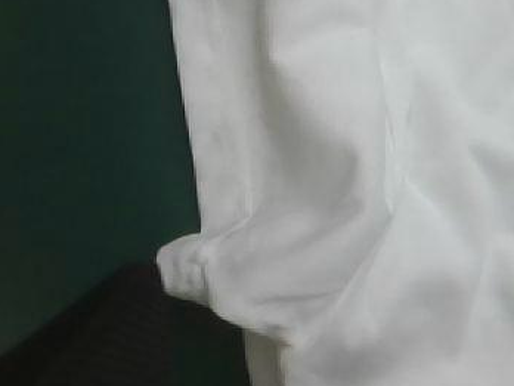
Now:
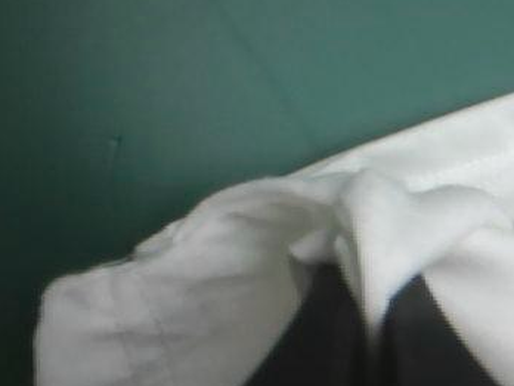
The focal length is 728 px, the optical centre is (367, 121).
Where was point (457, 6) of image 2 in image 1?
out of view
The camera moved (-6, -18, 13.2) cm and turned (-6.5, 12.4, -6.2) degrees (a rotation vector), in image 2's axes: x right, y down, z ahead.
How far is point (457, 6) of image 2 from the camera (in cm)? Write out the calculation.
In image 1: out of view, so can't triangulate
Estimated depth ≈ 18.6 cm
